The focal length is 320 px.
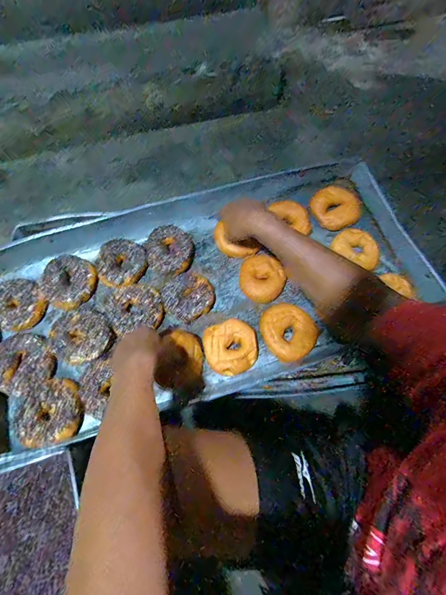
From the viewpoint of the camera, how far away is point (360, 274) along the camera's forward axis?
1.621 feet

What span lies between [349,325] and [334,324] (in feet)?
0.077

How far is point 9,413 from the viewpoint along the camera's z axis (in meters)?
0.533

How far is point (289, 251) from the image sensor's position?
52.8 centimetres

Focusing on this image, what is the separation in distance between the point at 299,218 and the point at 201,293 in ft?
0.886

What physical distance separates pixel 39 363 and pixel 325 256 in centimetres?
51.4

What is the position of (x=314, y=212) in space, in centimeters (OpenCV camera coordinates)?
(20.8, -19.6, 73.6)

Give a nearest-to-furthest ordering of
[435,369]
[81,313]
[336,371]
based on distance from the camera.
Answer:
1. [435,369]
2. [336,371]
3. [81,313]

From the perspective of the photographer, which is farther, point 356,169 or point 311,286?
point 356,169

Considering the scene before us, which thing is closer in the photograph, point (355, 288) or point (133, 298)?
point (355, 288)

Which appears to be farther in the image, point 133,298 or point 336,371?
point 133,298

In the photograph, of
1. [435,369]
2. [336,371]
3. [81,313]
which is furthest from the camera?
[81,313]

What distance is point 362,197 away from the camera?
0.704 meters

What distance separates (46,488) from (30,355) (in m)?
0.235

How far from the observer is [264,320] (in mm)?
603

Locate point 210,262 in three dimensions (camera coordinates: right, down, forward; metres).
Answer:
(-0.025, -0.072, 0.661)

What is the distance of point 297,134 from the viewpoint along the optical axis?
0.621 meters

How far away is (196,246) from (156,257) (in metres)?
0.087

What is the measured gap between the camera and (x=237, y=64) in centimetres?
55.9

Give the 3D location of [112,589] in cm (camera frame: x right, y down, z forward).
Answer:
(-6.7, 17.6, 19.8)

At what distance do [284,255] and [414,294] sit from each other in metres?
0.294

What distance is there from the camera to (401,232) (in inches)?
25.63

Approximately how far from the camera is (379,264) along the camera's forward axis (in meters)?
0.672
